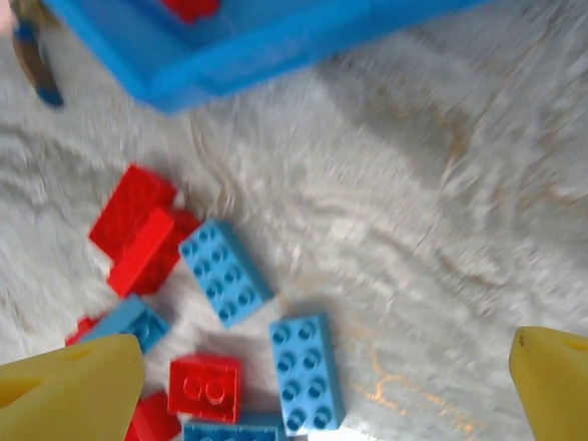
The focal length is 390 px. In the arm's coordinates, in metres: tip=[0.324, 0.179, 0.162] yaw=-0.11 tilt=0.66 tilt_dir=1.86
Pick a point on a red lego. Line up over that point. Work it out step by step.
Red lego: at (203, 380)
Where the gripper would land: (397, 298)
Gap right in the picture ≈ -0.119 m
Gap up in the picture ≈ -0.049 m
Picture right, in the arm's axes = (cos(yaw), sin(yaw)) = (cos(-0.11), sin(-0.11)) = (0.994, -0.110)
Picture up, in the arm's axes = (-sin(yaw), cos(yaw)) = (0.110, 0.994)
Move = gap right × picture right + gap up × picture up = -0.119 × (0.994, -0.110) + (-0.049) × (0.110, 0.994) = (-0.124, -0.036) m
Target = tip + move = (0.324, 0.179) + (-0.124, -0.036) = (0.200, 0.143) m
Distance to move = √((-0.124)² + (-0.036)²) = 0.129 m
Lined up already (within 0.02 m)? 0.129 ≥ 0.02, so no
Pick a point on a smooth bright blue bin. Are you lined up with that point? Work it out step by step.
Smooth bright blue bin: at (178, 65)
Where the gripper would land: (397, 298)
Gap right in the picture ≈ -0.114 m
Gap up in the picture ≈ 0.137 m
Picture right, in the arm's axes = (cos(yaw), sin(yaw)) = (cos(-0.11), sin(-0.11)) = (0.994, -0.110)
Picture up, in the arm's axes = (-sin(yaw), cos(yaw)) = (0.110, 0.994)
Move = gap right × picture right + gap up × picture up = -0.114 × (0.994, -0.110) + 0.137 × (0.110, 0.994) = (-0.098, 0.149) m
Target = tip + move = (0.324, 0.179) + (-0.098, 0.149) = (0.226, 0.328) m
Distance to move = √((-0.098)² + 0.149²) = 0.178 m
Lined up (within 0.02 m)? 0.178 ≥ 0.02, so no
